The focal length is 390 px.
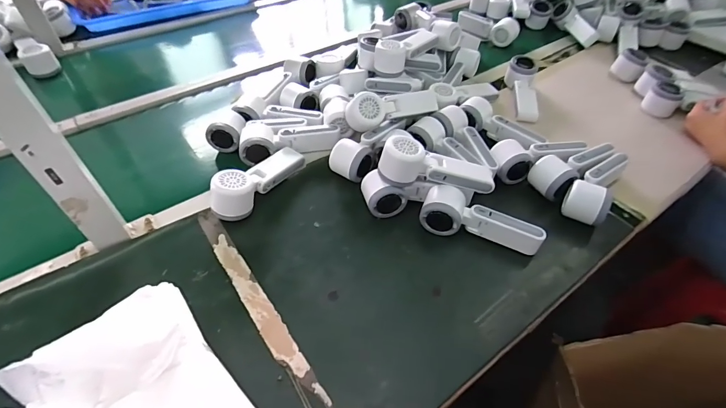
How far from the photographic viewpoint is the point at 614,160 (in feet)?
1.990

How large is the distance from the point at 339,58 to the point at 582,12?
2.141 feet

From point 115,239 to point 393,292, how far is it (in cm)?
37.8

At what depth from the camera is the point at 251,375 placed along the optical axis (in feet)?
1.414

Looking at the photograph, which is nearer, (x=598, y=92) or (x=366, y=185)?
(x=366, y=185)

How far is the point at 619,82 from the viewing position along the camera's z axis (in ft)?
2.681

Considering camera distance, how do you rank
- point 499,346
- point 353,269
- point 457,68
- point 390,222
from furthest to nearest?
point 457,68
point 390,222
point 353,269
point 499,346

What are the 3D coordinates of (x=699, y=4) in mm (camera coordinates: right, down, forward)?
(856, -506, 936)

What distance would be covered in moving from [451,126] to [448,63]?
23.9cm

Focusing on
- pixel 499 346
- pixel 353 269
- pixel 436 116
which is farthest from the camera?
pixel 436 116

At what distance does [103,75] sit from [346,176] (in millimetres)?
1348

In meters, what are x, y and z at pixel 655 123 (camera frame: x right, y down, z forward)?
(0.578, -0.159, 0.739)

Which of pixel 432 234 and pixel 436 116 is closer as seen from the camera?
pixel 432 234

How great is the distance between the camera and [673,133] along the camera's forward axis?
71.4 centimetres

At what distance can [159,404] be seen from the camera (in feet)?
1.222

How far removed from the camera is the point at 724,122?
635mm

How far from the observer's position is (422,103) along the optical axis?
668mm

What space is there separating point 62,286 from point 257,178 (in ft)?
0.876

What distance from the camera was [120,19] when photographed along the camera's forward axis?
1032 mm

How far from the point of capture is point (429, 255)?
0.536 m

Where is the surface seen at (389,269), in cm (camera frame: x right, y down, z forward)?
(3.5, 8.7, 51.4)

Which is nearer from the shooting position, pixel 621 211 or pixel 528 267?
pixel 528 267

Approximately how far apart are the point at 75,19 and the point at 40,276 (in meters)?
0.801
